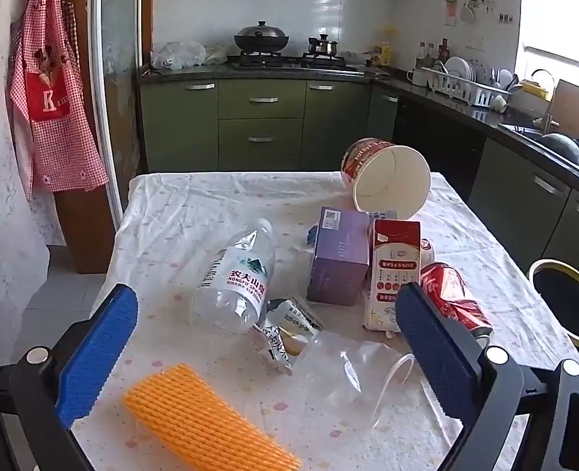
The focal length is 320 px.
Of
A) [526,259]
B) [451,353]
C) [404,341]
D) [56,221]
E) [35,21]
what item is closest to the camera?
[451,353]

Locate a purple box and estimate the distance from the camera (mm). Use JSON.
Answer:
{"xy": [340, 255], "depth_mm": 305}

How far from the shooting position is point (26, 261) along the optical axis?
799 millimetres

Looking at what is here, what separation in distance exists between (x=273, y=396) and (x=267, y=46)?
1.75 metres

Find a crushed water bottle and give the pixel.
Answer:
(234, 273)

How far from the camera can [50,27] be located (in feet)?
2.05

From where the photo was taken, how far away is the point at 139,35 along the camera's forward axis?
1294 mm

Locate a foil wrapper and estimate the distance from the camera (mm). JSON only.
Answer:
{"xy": [285, 334], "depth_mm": 282}

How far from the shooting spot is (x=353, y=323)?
332 millimetres

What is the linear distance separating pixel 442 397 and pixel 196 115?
1.64 m

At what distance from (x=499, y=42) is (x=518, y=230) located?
1105mm

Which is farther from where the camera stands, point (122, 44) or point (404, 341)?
point (122, 44)

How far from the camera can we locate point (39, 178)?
85.8 centimetres

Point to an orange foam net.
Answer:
[210,427]

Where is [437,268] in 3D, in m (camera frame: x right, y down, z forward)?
(0.163, 0.039, 0.325)

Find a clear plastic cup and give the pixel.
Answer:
(361, 369)

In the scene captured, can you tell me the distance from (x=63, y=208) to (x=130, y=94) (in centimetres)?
62.0

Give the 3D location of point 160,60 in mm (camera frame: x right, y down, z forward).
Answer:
(-699, -944, 1441)

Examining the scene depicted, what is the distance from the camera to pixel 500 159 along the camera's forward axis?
2.991ft

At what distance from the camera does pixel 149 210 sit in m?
0.47

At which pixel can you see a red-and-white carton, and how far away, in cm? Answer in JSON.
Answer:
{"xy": [391, 273], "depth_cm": 31.4}

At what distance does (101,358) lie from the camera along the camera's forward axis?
0.250ft

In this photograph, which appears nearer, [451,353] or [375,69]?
[451,353]
